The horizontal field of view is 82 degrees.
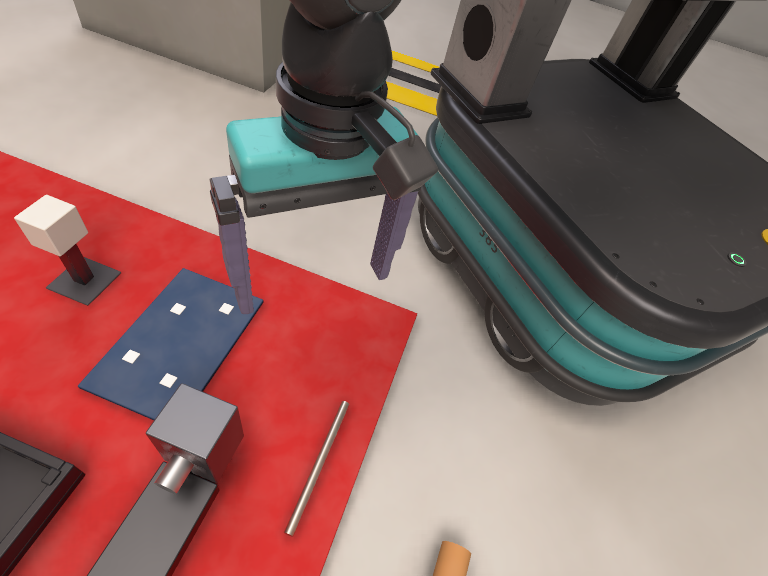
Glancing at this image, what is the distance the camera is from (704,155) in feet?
2.228

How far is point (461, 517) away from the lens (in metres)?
0.555

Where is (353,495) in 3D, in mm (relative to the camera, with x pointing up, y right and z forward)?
(-259, -38, 549)

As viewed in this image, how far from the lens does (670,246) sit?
525mm

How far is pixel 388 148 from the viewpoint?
23.0 centimetres

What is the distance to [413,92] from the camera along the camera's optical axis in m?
1.178

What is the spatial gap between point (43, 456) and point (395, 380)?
42.7cm

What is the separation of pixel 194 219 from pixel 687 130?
0.846 m

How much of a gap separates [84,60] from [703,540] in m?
1.476

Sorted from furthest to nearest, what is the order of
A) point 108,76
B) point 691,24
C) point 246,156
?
point 108,76, point 691,24, point 246,156

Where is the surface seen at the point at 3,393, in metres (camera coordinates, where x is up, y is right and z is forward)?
(-0.130, -0.468, 0.543)

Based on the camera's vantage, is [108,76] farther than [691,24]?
Yes

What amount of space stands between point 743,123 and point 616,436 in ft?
4.456

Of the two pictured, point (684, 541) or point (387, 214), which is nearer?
point (387, 214)

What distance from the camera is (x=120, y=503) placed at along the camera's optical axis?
0.494 m

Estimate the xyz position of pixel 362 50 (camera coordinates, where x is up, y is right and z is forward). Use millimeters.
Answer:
(123, -11, 229)

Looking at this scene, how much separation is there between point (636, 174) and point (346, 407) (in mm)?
512

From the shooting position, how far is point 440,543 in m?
0.533

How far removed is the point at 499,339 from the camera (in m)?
0.702

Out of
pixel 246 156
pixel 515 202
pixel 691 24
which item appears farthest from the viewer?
pixel 691 24

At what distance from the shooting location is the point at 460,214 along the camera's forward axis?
704 millimetres

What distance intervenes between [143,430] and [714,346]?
0.671m

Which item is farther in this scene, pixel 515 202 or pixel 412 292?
pixel 412 292
